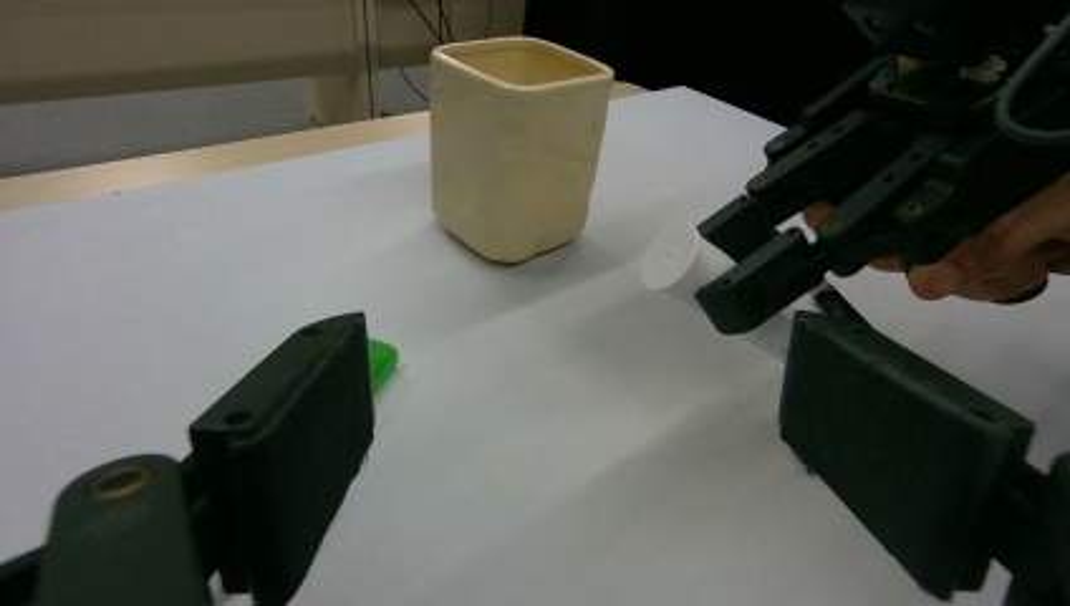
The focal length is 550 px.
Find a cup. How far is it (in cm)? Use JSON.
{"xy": [518, 89], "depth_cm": 26.7}
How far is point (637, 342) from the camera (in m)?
0.302
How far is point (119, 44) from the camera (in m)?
1.368
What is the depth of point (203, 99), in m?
2.199
